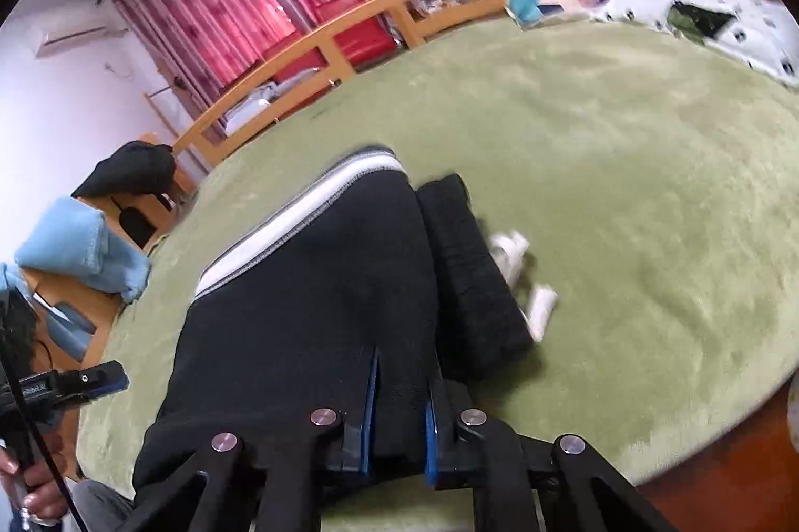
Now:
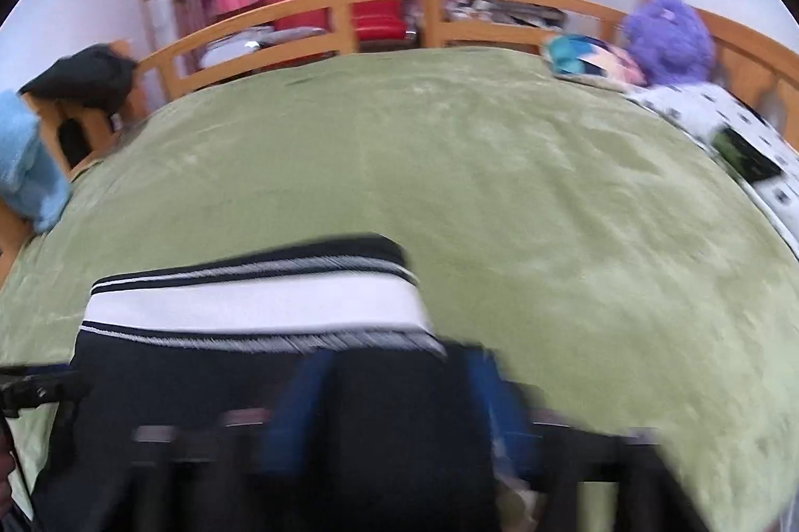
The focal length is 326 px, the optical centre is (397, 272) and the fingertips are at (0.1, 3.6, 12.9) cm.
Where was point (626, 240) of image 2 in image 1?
[586, 113]
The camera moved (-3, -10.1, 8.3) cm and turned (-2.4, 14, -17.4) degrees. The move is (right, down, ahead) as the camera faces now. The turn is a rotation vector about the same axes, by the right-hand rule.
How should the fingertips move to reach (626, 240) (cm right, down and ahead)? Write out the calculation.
Same point in image 1: (586, 113)
Lens distortion: too large to triangulate
Depth ≈ 24.5 cm
Right of the camera ≈ 21.1 cm
Down from the camera ≈ -2.9 cm
From the fingertips = (right, down, depth) - fingertips = (21.1, -2.9, 24.5) - (0.1, 3.6, 12.9) = (21.0, -6.5, 11.6) cm
Between the fingers? no
